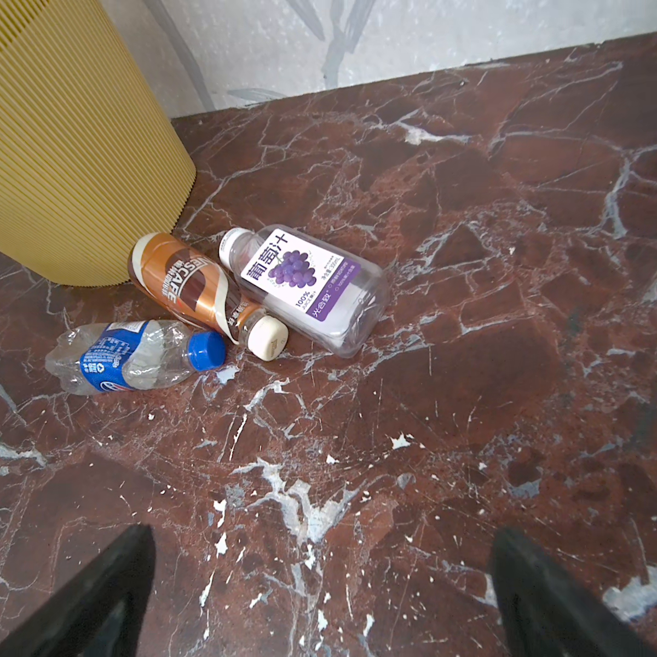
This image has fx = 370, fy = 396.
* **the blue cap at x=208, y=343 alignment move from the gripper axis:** Left by 0.086 m, down by 0.059 m
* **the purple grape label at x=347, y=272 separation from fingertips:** 0.207 m
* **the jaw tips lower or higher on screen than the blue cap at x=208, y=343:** Lower
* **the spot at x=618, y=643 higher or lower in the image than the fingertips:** Lower
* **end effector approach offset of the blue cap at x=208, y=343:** 0.208 m
